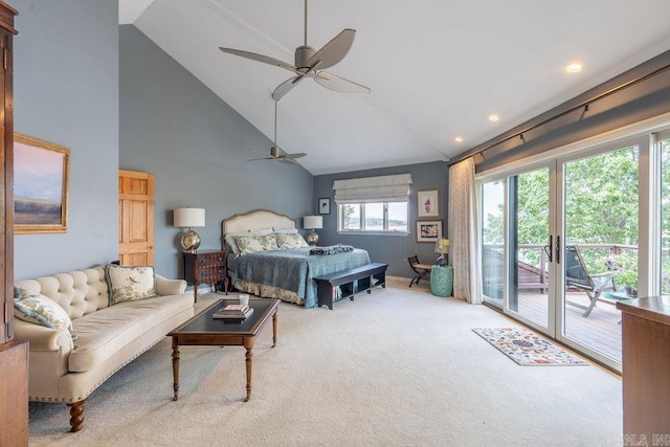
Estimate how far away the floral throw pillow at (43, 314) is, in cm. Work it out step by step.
Edges: (13, 304), (71, 320)
Actual span ≈ 40.2 cm
Apparent span = √((71 - 13)² + (320 - 304)²) = 60 px
Focal length ≈ 310 px
Depth = focal length × actual span / apparent span = 310 × 40.2 / 60 = 207.7 cm
